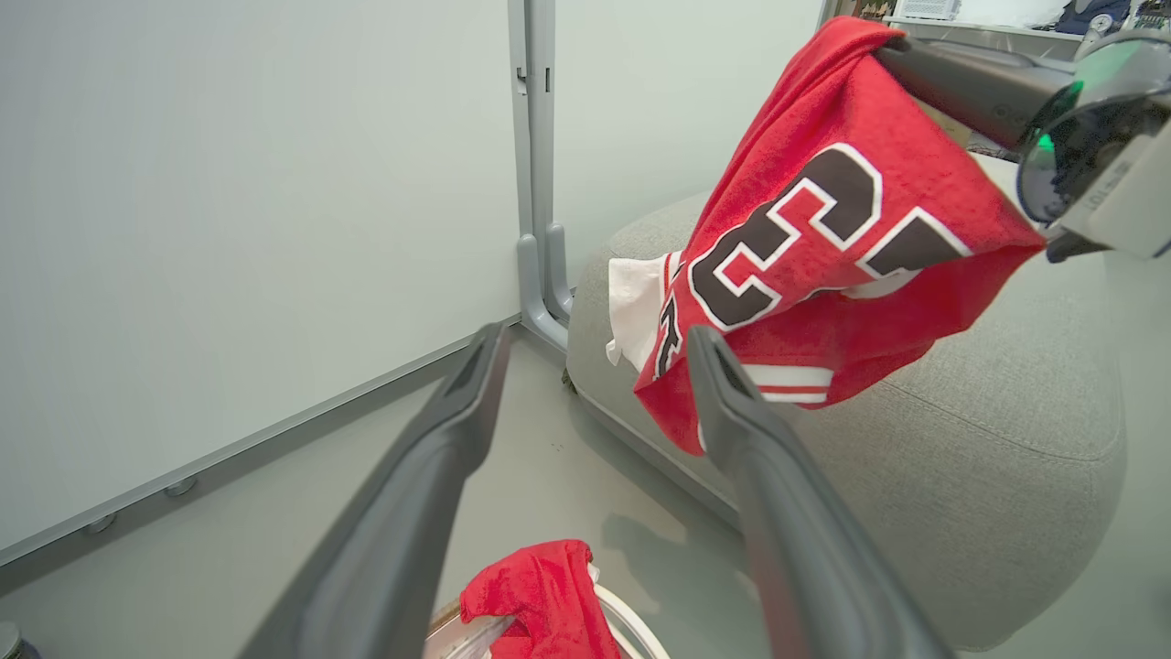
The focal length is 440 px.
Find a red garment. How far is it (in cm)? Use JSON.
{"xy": [852, 202], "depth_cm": 16.8}
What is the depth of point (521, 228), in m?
0.804
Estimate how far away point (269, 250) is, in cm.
53.9
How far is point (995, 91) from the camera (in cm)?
15.1
